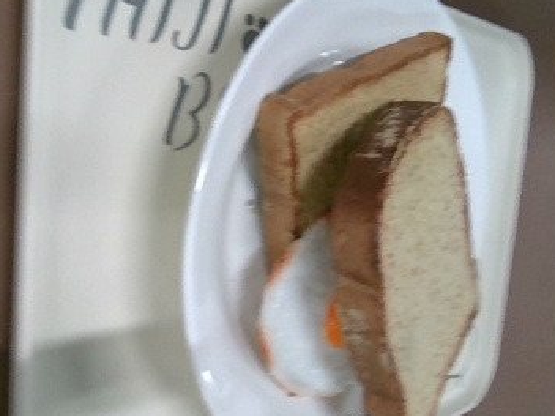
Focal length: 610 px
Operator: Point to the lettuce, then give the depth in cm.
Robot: Lettuce not visible.
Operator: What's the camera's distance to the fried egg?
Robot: Approximately 26 cm.
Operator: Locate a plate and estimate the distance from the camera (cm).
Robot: (230,286), 26 cm
